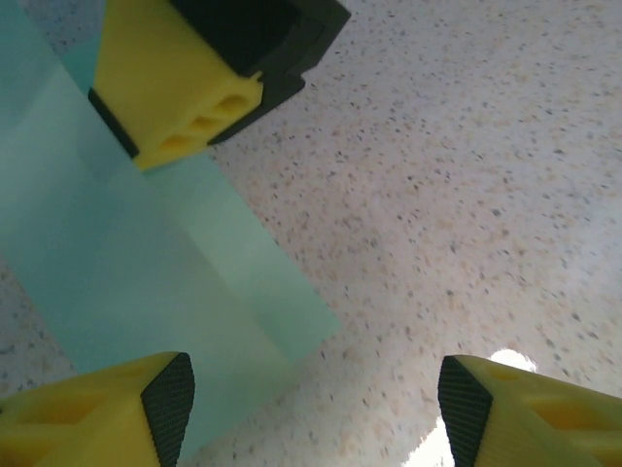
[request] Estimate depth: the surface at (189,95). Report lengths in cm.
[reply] 9.6 centimetres
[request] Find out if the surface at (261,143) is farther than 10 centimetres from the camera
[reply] Yes
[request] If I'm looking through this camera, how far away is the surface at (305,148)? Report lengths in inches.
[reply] 7.2 inches
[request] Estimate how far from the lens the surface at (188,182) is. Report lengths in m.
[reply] 0.175 metres
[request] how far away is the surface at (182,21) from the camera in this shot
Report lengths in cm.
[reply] 9.3 centimetres
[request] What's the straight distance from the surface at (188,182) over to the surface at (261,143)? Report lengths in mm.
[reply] 39 millimetres
